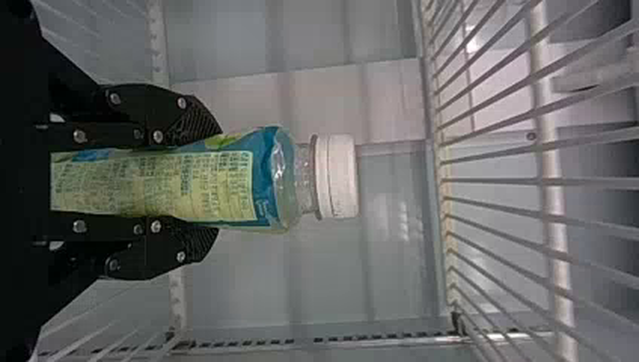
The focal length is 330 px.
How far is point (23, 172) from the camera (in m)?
0.083
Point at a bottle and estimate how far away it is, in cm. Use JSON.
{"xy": [243, 181], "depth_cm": 13.7}
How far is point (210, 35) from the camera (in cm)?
35.9
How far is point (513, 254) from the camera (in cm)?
34.3
